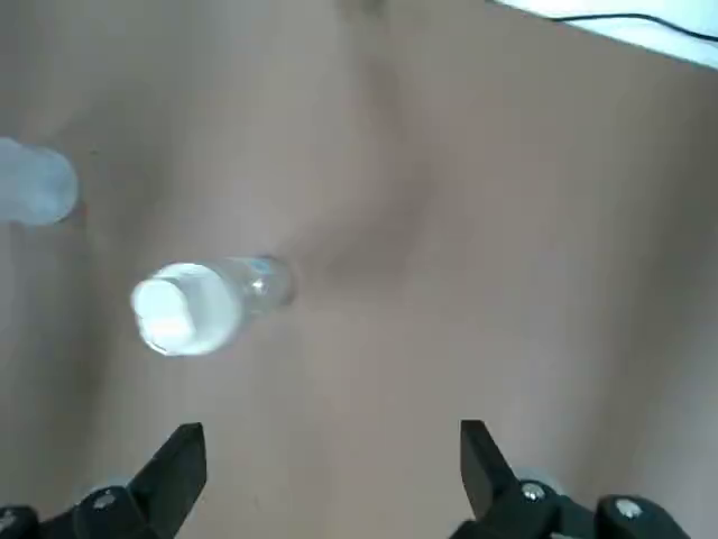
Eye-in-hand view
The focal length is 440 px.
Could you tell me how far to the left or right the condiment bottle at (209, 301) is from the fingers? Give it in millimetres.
102mm to the left

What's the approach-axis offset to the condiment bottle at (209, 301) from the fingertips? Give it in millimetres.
162mm

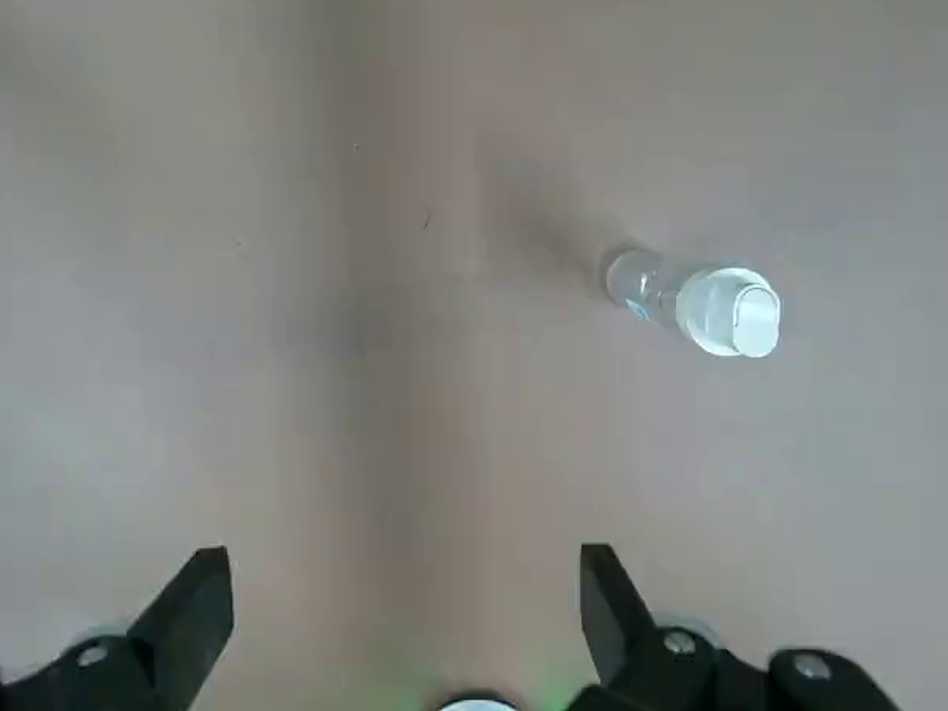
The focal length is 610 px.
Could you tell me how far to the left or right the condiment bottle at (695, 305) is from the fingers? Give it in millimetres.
177mm to the right

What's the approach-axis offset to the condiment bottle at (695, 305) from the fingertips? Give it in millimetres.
263mm

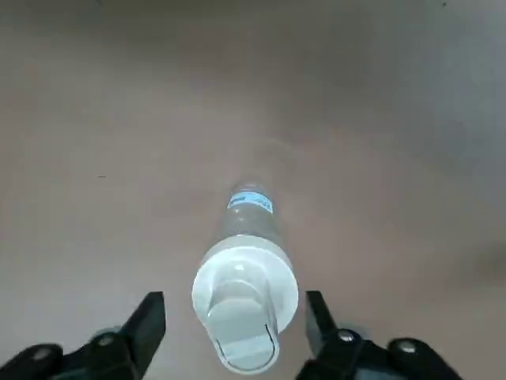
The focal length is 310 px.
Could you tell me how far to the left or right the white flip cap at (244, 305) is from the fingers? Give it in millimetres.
5mm to the right

